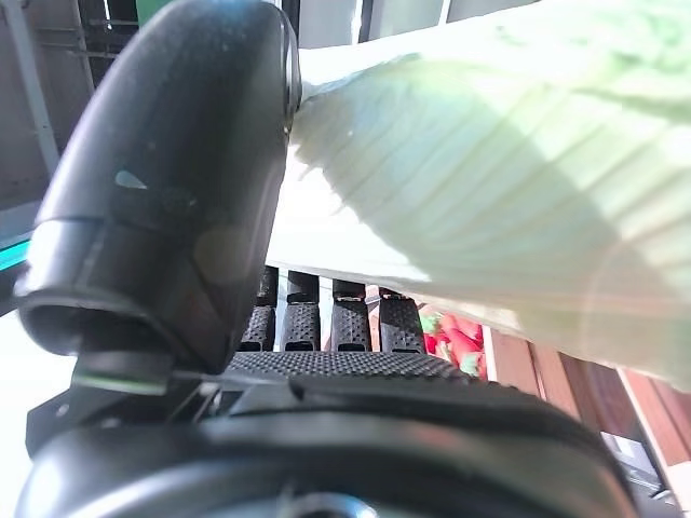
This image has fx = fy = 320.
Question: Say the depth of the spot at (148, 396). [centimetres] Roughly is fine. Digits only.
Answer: 5

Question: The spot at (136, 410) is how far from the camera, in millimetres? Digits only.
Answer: 49

